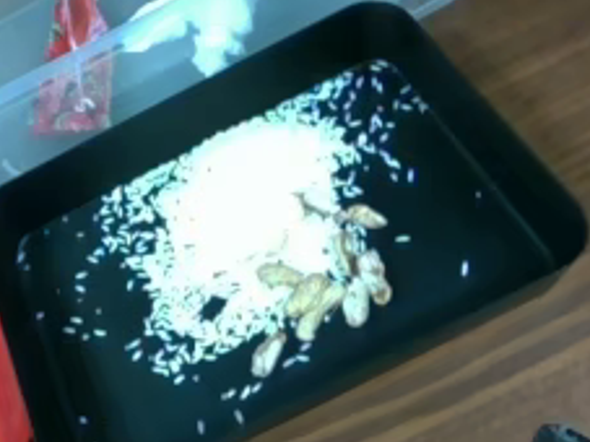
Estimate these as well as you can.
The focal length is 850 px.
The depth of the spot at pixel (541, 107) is 18.6 in.
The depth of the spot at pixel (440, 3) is 20.2 in.
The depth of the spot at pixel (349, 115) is 19.2 in.
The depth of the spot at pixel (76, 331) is 17.6 in.
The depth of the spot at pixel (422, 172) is 18.3 in.
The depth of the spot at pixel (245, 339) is 17.1 in.
